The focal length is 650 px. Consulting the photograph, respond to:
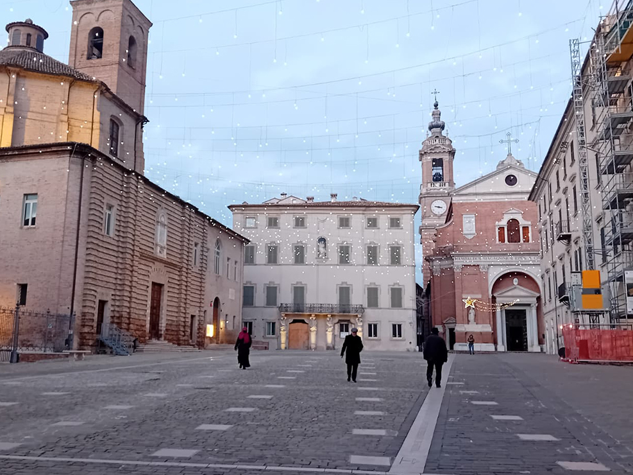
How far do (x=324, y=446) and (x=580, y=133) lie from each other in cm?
2716

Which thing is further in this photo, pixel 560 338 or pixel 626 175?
pixel 560 338

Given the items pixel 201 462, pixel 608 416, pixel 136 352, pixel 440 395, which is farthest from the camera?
pixel 136 352

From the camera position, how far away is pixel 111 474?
509 centimetres

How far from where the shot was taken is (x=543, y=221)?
43.9 m

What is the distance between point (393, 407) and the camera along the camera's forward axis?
10024 millimetres

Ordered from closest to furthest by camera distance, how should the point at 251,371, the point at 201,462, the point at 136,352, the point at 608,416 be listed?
the point at 201,462 → the point at 608,416 → the point at 251,371 → the point at 136,352

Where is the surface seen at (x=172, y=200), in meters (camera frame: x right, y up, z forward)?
(-8.24, 2.10, 36.48)

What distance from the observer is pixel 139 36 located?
41.2 metres

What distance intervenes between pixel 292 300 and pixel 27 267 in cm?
2767

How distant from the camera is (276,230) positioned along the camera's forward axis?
175 feet

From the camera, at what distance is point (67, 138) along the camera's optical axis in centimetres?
3364

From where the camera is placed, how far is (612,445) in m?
6.83

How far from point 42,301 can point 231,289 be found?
2069 cm

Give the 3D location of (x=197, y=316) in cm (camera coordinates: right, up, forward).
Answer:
(-738, -486, 3959)

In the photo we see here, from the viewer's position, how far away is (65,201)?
88.1 ft

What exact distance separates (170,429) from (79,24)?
123ft

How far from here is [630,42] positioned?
72.7 feet

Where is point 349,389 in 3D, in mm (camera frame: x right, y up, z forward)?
(646, -3019, 12891)

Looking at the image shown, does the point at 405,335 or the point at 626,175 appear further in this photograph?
the point at 405,335

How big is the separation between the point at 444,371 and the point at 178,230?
21631 millimetres

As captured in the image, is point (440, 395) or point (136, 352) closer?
point (440, 395)

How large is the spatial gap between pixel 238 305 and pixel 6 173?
880 inches
